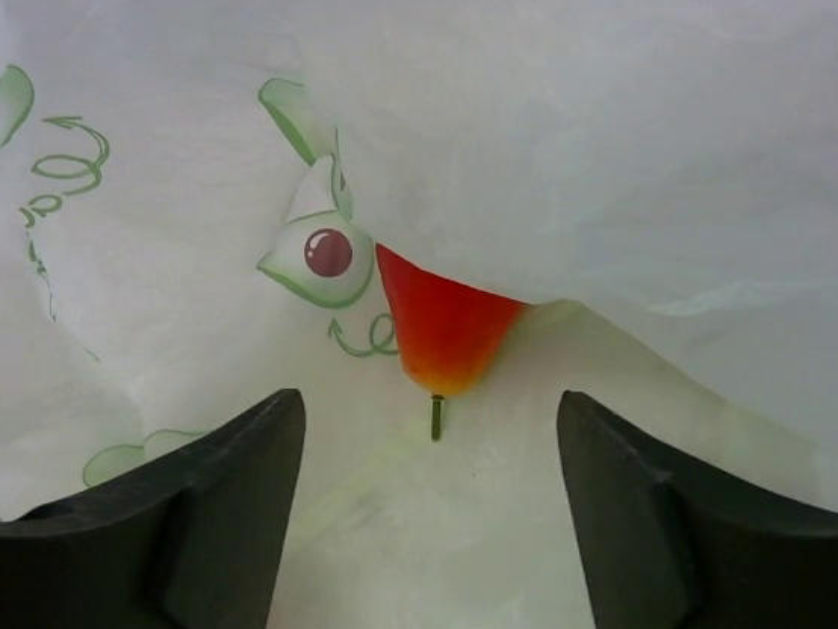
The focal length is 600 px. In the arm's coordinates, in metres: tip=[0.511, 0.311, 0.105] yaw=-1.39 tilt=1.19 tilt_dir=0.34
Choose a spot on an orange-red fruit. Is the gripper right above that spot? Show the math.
Orange-red fruit: at (453, 325)
Going straight down, the gripper lands at: (522, 439)
Error right in the picture ≈ -0.021 m
Error up in the picture ≈ 0.043 m
Picture right, in the arm's axes = (cos(yaw), sin(yaw)) = (cos(-1.39), sin(-1.39)) = (0.180, -0.984)
Picture up, in the arm's axes = (-sin(yaw), cos(yaw)) = (0.984, 0.180)
Move = error right × picture right + error up × picture up = -0.021 × (0.180, -0.984) + 0.043 × (0.984, 0.180) = (0.039, 0.028) m
Target = tip + move = (0.511, 0.311) + (0.039, 0.028) = (0.550, 0.339) m
Length of the move = √(0.039² + 0.028²) = 0.048 m
Lined up (within 0.02 m)? 0.048 ≥ 0.02, so no
